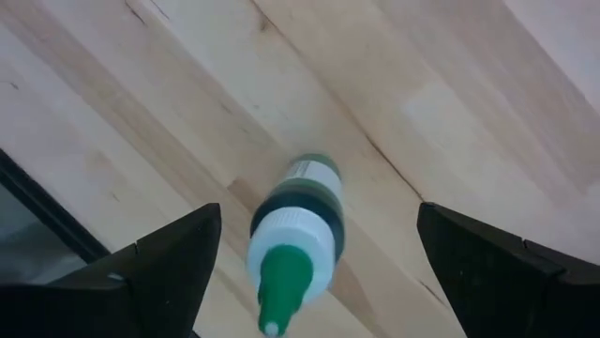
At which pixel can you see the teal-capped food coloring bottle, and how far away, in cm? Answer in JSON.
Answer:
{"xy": [295, 225], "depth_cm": 9.0}

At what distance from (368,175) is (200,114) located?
0.344ft

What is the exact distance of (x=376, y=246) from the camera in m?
0.184

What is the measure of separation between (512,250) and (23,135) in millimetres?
266

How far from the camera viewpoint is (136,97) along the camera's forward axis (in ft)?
0.601

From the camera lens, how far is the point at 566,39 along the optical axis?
0.487 ft

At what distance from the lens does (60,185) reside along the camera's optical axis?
20.3 cm

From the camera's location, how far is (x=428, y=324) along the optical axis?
19.1 cm

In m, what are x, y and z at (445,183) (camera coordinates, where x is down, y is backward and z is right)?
(0.009, -0.171, 0.083)

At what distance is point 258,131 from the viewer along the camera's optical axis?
178 mm

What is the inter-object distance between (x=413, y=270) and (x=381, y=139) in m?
0.083

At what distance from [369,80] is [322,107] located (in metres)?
0.029

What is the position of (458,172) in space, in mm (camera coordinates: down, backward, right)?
(2, -169, 89)

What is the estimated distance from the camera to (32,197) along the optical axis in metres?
0.207

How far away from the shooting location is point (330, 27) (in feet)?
0.529
